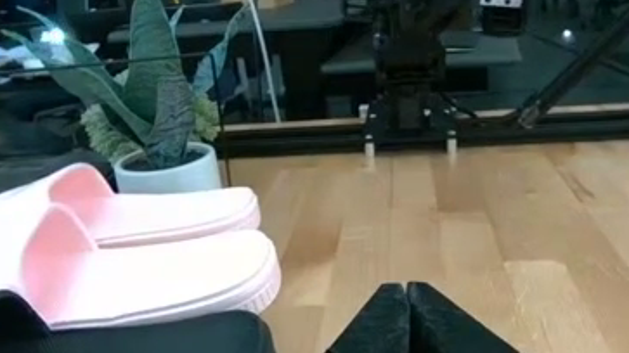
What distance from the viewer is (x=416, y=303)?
90mm

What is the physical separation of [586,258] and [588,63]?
328 mm

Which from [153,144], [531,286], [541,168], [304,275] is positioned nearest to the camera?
[531,286]

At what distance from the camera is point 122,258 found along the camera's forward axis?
37.1cm

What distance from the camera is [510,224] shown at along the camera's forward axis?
20.29 inches

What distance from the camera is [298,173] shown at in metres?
0.698

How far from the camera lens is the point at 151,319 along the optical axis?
302 mm

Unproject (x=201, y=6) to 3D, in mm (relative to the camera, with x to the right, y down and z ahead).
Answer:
(-240, -365, 1247)

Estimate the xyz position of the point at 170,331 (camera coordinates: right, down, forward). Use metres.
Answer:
(-0.074, 0.080, 0.290)

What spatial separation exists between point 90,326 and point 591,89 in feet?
2.354

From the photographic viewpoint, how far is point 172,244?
37.9 centimetres

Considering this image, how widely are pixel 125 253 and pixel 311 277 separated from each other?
0.152 meters

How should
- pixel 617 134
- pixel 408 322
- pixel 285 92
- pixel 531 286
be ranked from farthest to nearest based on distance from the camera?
pixel 285 92 > pixel 617 134 > pixel 531 286 > pixel 408 322

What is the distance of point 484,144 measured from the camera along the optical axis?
0.742m

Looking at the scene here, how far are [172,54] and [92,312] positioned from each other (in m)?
0.243

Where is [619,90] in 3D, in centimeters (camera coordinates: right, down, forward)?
(42.6, -12.0, 76.4)

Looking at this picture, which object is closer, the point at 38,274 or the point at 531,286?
the point at 38,274

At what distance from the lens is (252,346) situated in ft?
0.881

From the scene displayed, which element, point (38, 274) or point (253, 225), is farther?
point (253, 225)

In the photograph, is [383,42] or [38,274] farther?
[383,42]

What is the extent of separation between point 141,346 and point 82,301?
2.57 inches

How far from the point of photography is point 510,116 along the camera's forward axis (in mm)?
738

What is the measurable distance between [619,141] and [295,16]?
69.2 centimetres
